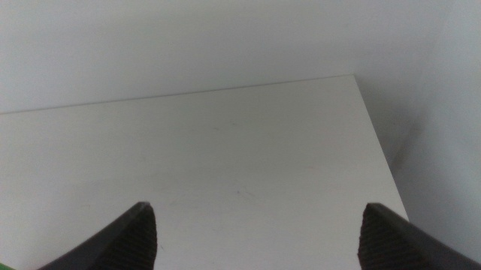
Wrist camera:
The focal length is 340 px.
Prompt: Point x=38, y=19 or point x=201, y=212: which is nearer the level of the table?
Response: Point x=201, y=212 is lower.

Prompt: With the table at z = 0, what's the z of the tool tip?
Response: I'd estimate 35.6 cm.

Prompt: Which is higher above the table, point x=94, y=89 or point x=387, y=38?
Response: Point x=387, y=38 is higher.

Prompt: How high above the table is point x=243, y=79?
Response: It's 1.8 cm up.

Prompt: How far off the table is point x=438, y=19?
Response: Its height is 10.4 cm.

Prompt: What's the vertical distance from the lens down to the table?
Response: It's 47.0 cm up.

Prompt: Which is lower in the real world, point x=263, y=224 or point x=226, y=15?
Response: Point x=263, y=224 is lower.

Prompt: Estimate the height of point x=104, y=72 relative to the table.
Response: It's 6.7 cm up.

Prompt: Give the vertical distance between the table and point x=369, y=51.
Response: It's 5.3 cm up.

